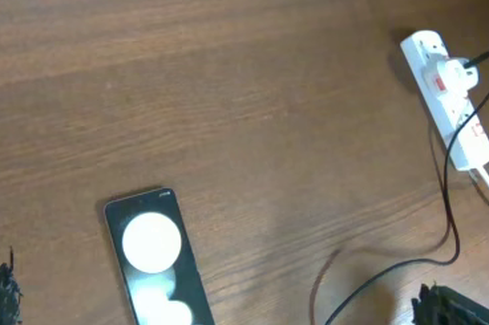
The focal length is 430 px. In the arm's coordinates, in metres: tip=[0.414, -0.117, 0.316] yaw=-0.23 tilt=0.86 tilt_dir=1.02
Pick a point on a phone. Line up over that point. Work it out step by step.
Phone: at (173, 313)
Where the gripper would land: (95, 307)
Offset right in the image: about 0.070 m
Offset up in the image: about -0.004 m
Image right, in the arm's axes = (cos(yaw), sin(yaw)) = (cos(-0.23), sin(-0.23)) = (0.974, -0.228)
Image up, in the arm's axes = (-sin(yaw), cos(yaw)) = (0.228, 0.974)
Move = offset right * image right + offset up * image up = 0.070 * (0.974, -0.228) + (-0.004) * (0.228, 0.974) = (0.067, -0.020) m
Goal = tip + move = (0.414, -0.117) + (0.067, -0.020) = (0.481, -0.137) m
Distance to move = sqrt(0.067^2 + (-0.020)^2) = 0.070 m
Lined up before moving (within 0.02 m)? 0.070 >= 0.02, so no
